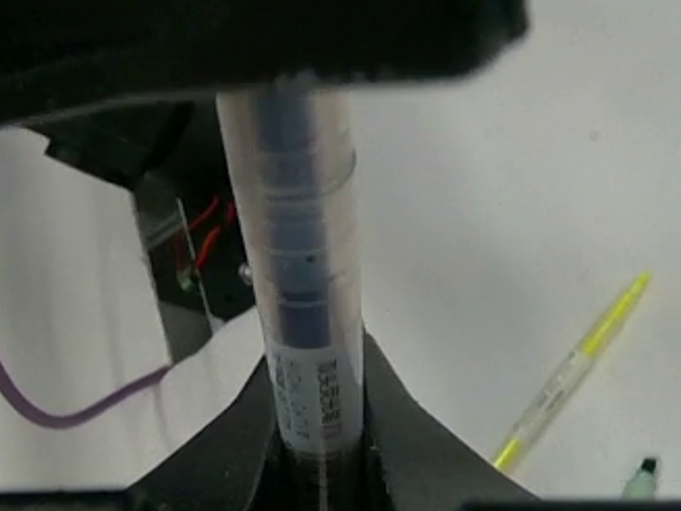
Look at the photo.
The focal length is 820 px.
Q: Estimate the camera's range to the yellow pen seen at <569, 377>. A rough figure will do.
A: 36 centimeters
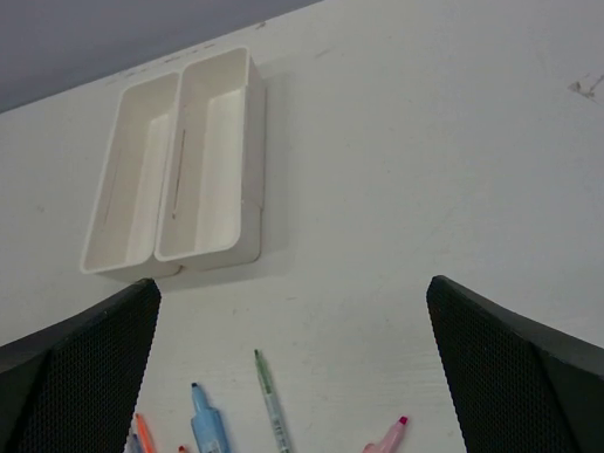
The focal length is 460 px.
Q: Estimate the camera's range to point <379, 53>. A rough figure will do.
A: 55 centimeters
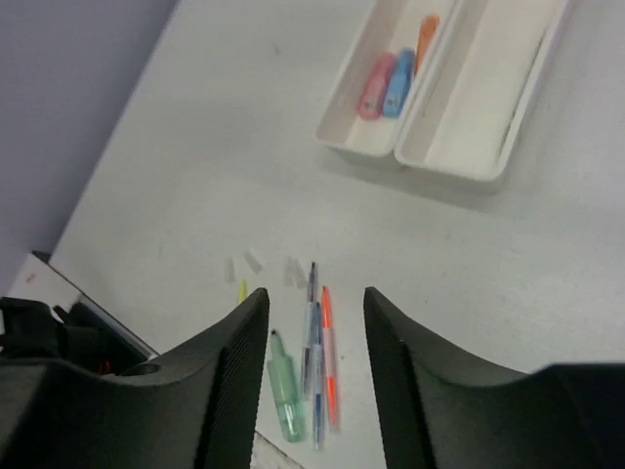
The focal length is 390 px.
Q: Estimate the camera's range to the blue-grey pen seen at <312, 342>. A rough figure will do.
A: 41 centimeters
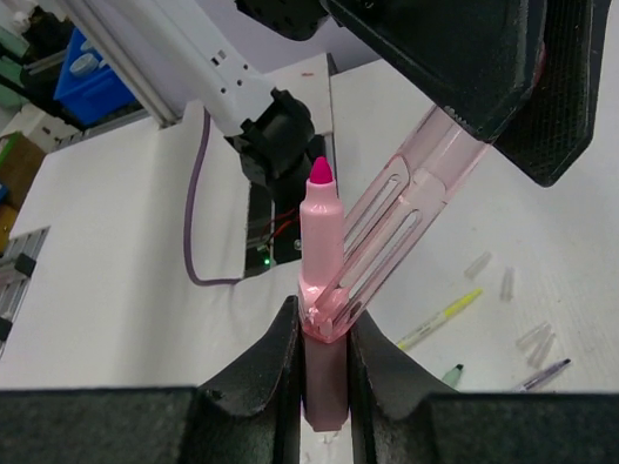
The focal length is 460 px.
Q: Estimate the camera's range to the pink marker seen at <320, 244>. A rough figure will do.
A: 11 centimeters
